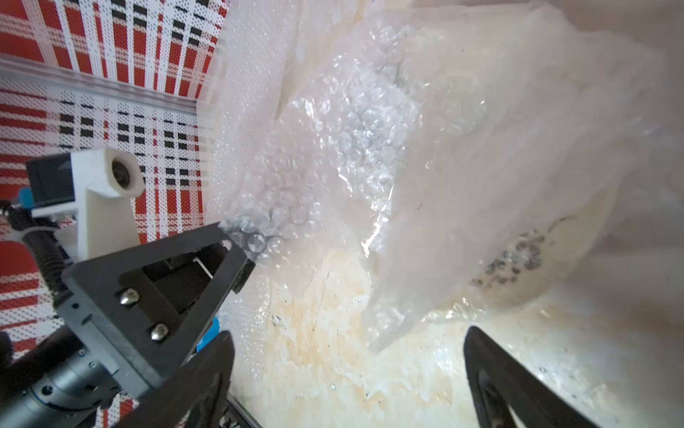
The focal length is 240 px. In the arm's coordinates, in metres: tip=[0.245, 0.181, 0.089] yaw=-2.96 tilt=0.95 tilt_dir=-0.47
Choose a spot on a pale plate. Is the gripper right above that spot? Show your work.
Pale plate: at (537, 273)
Going straight down, the gripper lands at: (430, 309)
Offset right in the picture ≈ 0.047 m
Offset up in the picture ≈ 0.024 m
Picture right, in the arm's axes = (cos(yaw), sin(yaw)) = (cos(-2.96), sin(-2.96)) = (-0.984, -0.181)
Picture up, in the arm's axes = (-sin(yaw), cos(yaw)) = (0.181, -0.984)
Move = offset right · picture right + offset up · picture up = 0.047 · (-0.984, -0.181) + 0.024 · (0.181, -0.984) = (-0.042, -0.032) m
New position = tip + move = (0.245, 0.181) + (-0.042, -0.032) = (0.203, 0.149) m
Distance to move = √((-0.042)² + (-0.032)²) = 0.053 m
Lined up (within 0.02 m)? 0.053 ≥ 0.02, so no
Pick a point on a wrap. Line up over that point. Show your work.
Wrap: at (407, 148)
Going straight down, the gripper lands at: (430, 309)
Offset right in the picture ≈ -0.003 m
Offset up in the picture ≈ 0.085 m
Picture right, in the arm's axes = (cos(yaw), sin(yaw)) = (cos(-2.96), sin(-2.96)) = (-0.984, -0.181)
Picture up, in the arm's axes = (-sin(yaw), cos(yaw)) = (0.181, -0.984)
Move = offset right · picture right + offset up · picture up = -0.003 · (-0.984, -0.181) + 0.085 · (0.181, -0.984) = (0.018, -0.083) m
New position = tip + move = (0.245, 0.181) + (0.018, -0.083) = (0.263, 0.098) m
Distance to move = √(0.018² + (-0.083)²) = 0.085 m
Lined up already (within 0.02 m)? 0.085 ≥ 0.02, so no
